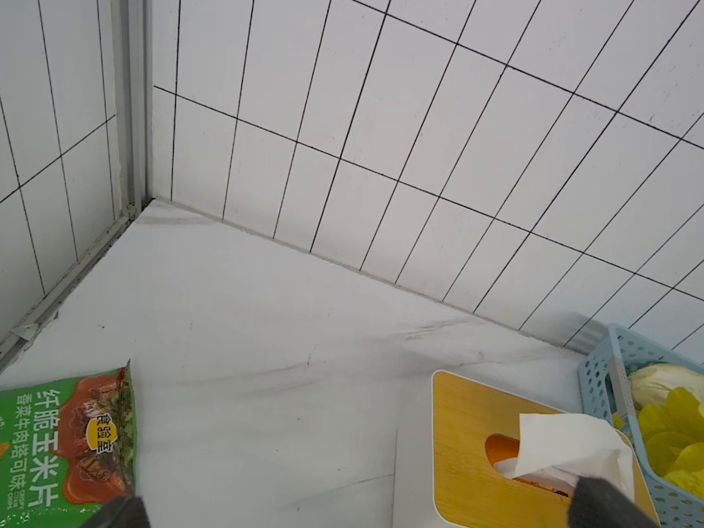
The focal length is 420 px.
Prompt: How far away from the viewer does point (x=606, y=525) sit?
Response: Estimated at 0.080 metres.

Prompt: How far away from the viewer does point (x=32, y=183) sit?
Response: Estimated at 0.399 metres.

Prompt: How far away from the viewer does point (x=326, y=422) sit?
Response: Estimated at 0.432 metres.

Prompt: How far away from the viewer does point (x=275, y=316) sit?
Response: Estimated at 0.500 metres.

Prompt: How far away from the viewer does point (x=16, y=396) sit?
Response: Estimated at 0.322 metres.

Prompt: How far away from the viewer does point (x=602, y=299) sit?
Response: Estimated at 0.616 metres.

